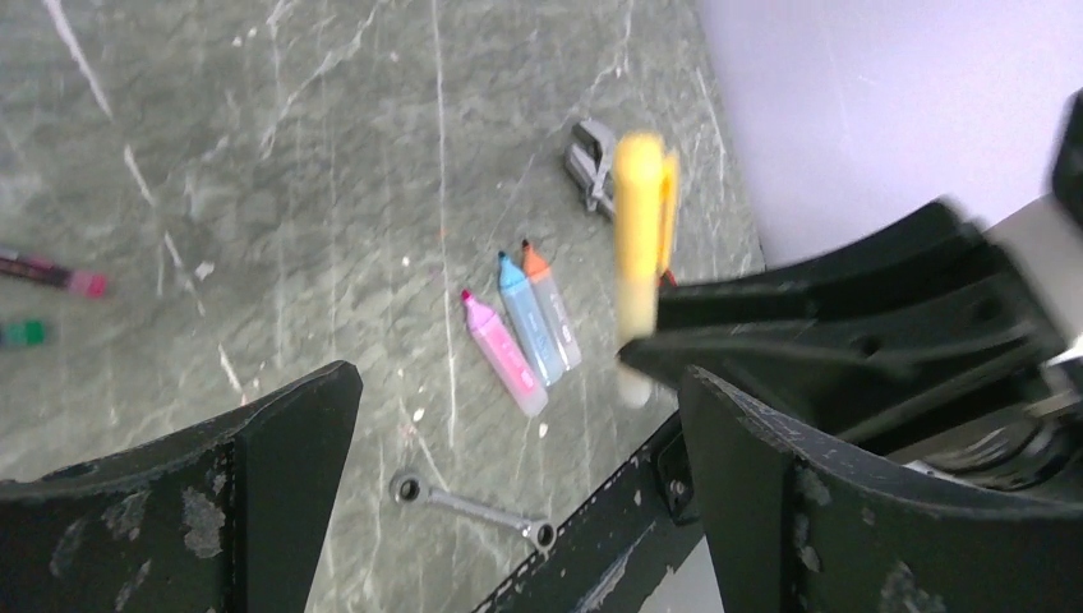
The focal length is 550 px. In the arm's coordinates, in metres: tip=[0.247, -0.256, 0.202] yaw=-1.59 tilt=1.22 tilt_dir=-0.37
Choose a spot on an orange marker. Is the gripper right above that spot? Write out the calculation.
Orange marker: at (535, 267)
Going straight down, the gripper lands at: (273, 390)
Gap right in the image ~ 0.167 m
Gap up in the image ~ 0.096 m
Image right, in the arm's axes = (cos(yaw), sin(yaw)) = (cos(-1.59), sin(-1.59)) = (-0.019, -1.000)
Image up, in the arm's axes = (-sin(yaw), cos(yaw)) = (1.000, -0.019)
Move = gap right * image right + gap up * image up = 0.167 * (-0.019, -1.000) + 0.096 * (1.000, -0.019) = (0.093, -0.169) m
Target = tip + move = (0.247, -0.256) + (0.093, -0.169) = (0.340, -0.425) m
Distance to move = sqrt(0.093**2 + (-0.169)**2) = 0.193 m
Lined up (within 0.02 m)? 0.193 >= 0.02, so no
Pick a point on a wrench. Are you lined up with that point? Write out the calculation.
Wrench: at (411, 491)
Going straight down, the gripper lands at: (273, 390)
Gap right in the image ~ 0.085 m
Gap up in the image ~ -0.055 m
Image right, in the arm's axes = (cos(yaw), sin(yaw)) = (cos(-1.59), sin(-1.59)) = (-0.019, -1.000)
Image up, in the arm's axes = (-sin(yaw), cos(yaw)) = (1.000, -0.019)
Move = gap right * image right + gap up * image up = 0.085 * (-0.019, -1.000) + (-0.055) * (1.000, -0.019) = (-0.057, -0.084) m
Target = tip + move = (0.247, -0.256) + (-0.057, -0.084) = (0.190, -0.340) m
Distance to move = sqrt((-0.057)**2 + (-0.084)**2) = 0.102 m
Lined up (within 0.02 m)? 0.102 >= 0.02, so no
